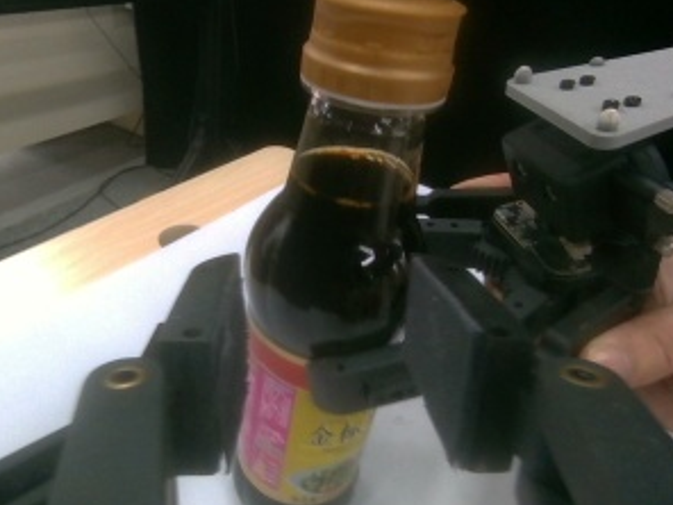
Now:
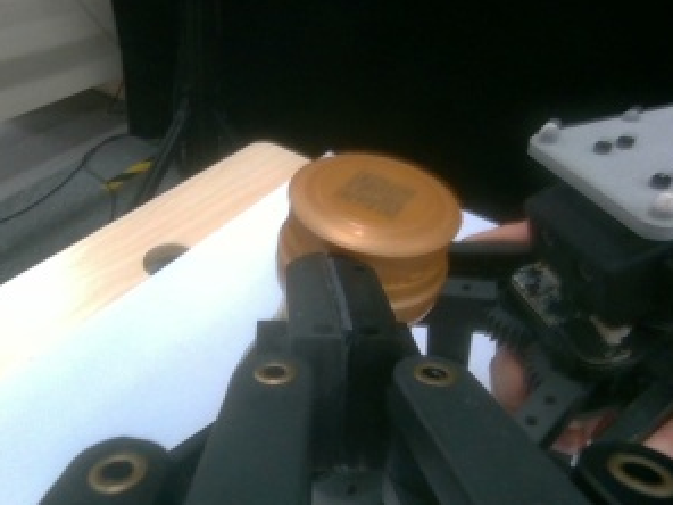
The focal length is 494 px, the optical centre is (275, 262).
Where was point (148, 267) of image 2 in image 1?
[162, 241]
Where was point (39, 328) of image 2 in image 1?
[53, 290]
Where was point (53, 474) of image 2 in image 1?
[59, 407]
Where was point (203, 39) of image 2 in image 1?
[221, 72]
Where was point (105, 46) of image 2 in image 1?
[128, 81]
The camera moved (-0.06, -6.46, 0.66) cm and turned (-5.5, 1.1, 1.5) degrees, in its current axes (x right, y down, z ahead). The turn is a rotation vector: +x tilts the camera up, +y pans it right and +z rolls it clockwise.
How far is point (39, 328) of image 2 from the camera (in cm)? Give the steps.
In image 1: (53, 290)
Lens distortion: small
Without the rotation = (53, 290) rotated by (5.5, -1.1, -1.5) degrees = (42, 249)
Disparity in y = 249 - 328 = -79 px
Pixels from centre = 249 - 262 = -13 px
Depth = (focal length × move down - pixels from centre × move ahead) / disparity = (494 × (-6.46) - (-13) × 0.66) / (-79) = (-3191.24 - (-8.58)) / (-79) = -3182.66 / (-79) = 40.3 cm
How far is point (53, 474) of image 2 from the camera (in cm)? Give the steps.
In image 1: (59, 407)
Lens distortion: small
Without the rotation = (59, 407) rotated by (5.5, -1.1, -1.5) degrees = (56, 363)
Disparity in y = 363 - 474 = -111 px
Pixels from centre = 363 - 262 = 101 px
Depth = (focal length × move down - pixels from centre × move ahead) / disparity = (494 × (-6.46) - 101 × 0.66) / (-111) = (-3191.24 - 66.66) / (-111) = -3257.9 / (-111) = 29.4 cm
